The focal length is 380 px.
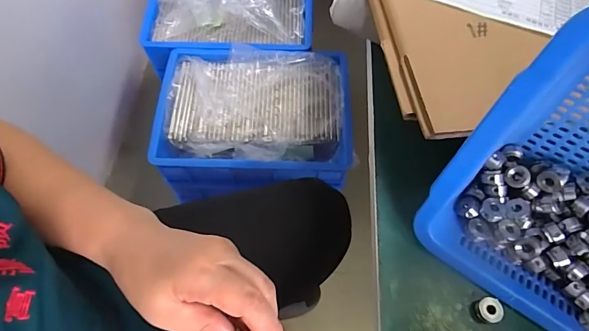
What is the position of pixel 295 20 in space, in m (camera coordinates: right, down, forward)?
(0.002, -0.352, 0.919)

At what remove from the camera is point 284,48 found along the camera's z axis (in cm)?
86.8

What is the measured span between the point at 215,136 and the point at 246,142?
6.8 cm

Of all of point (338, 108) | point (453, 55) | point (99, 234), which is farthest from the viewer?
point (338, 108)

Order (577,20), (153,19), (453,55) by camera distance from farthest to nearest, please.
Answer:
(153,19) > (453,55) > (577,20)

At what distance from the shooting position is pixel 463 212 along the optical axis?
34.9 cm

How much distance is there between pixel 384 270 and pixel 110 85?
121.9 cm

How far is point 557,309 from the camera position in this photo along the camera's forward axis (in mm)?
318

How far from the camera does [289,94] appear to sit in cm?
83.0

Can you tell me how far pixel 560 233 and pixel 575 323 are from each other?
0.241ft

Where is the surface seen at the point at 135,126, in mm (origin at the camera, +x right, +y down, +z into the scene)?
(-581, -141, 1390)

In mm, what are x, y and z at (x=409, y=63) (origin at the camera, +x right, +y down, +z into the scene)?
(110, -98, 363)

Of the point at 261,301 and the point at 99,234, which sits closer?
the point at 261,301

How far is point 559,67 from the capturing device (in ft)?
0.741

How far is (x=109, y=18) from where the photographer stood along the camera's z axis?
116.7 cm

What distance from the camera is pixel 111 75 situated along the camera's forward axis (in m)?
1.286

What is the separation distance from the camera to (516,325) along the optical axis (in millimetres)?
322

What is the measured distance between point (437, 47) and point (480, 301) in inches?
9.40

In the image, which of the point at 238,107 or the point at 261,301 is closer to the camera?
the point at 261,301

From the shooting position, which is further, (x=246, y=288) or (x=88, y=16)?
(x=88, y=16)

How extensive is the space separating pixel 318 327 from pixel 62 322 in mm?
849

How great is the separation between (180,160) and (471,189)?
1.825ft

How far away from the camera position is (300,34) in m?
0.907
